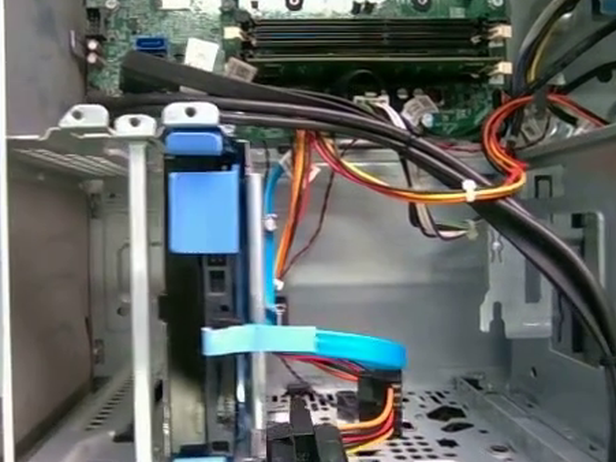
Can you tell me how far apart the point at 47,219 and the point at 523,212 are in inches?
8.60

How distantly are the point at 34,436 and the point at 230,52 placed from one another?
0.213 m

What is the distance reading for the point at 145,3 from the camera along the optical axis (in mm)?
308

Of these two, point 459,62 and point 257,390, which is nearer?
point 257,390

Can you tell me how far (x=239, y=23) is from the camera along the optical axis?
0.969 ft

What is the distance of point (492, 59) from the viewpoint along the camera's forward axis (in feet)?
0.948

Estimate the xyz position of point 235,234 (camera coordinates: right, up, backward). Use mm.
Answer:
(-24, -1, -174)

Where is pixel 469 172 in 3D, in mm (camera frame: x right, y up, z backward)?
(73, 26, -251)

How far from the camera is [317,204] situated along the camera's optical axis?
13.20 inches

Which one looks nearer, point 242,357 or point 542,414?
point 242,357

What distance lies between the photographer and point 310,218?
0.335 meters

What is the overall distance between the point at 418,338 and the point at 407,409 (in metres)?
0.053

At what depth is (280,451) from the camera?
0.457 feet

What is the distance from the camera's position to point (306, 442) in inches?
5.81

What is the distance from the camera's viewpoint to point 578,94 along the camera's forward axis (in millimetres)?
341

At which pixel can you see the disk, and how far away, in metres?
(204,295), 0.177 metres

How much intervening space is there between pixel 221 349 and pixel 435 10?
0.252 meters

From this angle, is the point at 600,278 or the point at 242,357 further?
the point at 600,278
